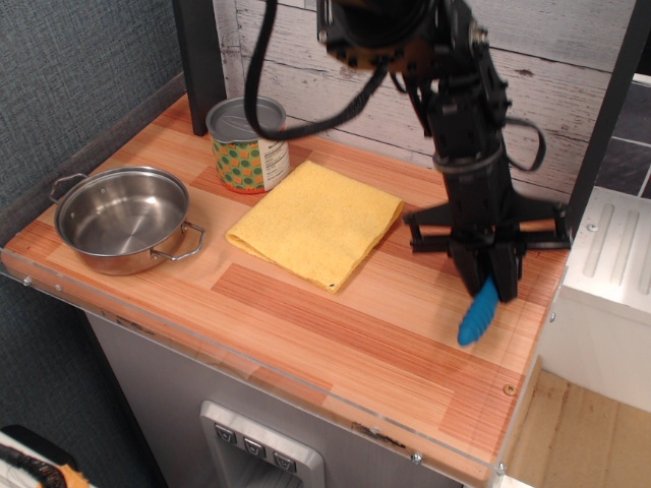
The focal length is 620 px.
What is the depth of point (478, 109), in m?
0.34
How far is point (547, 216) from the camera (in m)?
0.37
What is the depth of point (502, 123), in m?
0.36
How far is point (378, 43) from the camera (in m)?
0.27
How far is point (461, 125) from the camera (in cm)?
34.6
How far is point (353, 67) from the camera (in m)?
0.31
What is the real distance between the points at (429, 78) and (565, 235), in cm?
13.1
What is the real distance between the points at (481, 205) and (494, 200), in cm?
0.9
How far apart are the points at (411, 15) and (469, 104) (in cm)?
9.7
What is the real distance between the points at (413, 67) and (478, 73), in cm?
4.0
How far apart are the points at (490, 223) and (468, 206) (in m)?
0.02
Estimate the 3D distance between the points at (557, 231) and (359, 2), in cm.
21.0
